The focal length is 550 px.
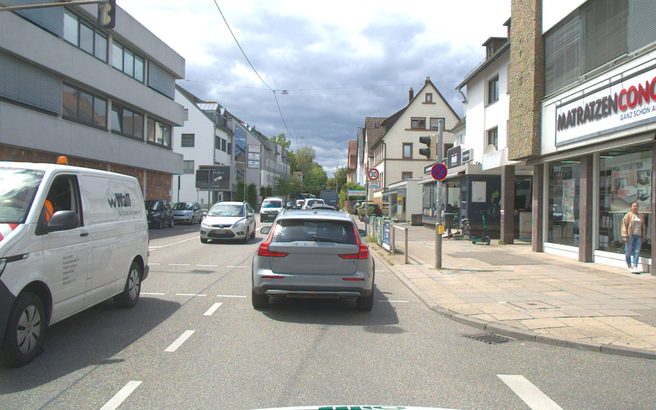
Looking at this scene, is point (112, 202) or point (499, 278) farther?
point (499, 278)

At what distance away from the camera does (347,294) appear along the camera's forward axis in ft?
24.6

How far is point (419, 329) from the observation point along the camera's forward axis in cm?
730

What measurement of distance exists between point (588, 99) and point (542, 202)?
462 centimetres

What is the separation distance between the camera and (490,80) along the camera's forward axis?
31.7m

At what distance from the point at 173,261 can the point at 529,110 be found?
11.5 meters

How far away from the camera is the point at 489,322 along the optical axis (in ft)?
24.5

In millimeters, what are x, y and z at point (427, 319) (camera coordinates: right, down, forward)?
(1350, 1615, 7931)

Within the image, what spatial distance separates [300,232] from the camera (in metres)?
8.17

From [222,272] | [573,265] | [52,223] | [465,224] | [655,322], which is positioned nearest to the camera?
[52,223]

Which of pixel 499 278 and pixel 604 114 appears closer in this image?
pixel 499 278

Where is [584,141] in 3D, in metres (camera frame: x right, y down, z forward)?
(6.42, -1.47, 14.13)

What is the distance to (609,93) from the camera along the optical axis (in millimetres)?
12883

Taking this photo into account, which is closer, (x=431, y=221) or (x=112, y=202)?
(x=112, y=202)

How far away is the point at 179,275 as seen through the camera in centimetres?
1166

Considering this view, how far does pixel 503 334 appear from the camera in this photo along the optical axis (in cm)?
711

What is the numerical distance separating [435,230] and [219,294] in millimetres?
22592

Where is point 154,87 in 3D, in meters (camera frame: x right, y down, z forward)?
(-12.62, -7.62, 38.84)

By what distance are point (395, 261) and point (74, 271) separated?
1029cm

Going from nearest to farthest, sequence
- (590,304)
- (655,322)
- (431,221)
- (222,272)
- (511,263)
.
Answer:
1. (655,322)
2. (590,304)
3. (222,272)
4. (511,263)
5. (431,221)

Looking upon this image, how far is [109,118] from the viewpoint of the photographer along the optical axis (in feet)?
106

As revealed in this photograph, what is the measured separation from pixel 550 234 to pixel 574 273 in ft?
20.2

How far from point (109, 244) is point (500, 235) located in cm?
2023
